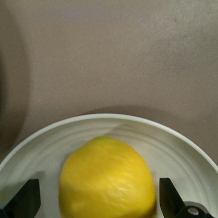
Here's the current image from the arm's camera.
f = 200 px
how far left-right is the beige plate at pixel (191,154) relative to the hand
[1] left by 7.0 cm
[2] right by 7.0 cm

2

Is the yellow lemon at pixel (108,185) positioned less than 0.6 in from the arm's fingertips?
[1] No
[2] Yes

1

